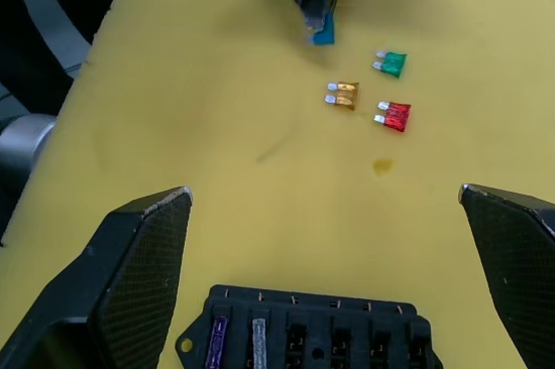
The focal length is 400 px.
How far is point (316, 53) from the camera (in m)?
0.253
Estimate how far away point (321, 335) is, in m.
0.151
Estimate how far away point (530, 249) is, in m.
0.074
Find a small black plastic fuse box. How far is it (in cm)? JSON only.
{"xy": [312, 361], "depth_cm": 14.5}
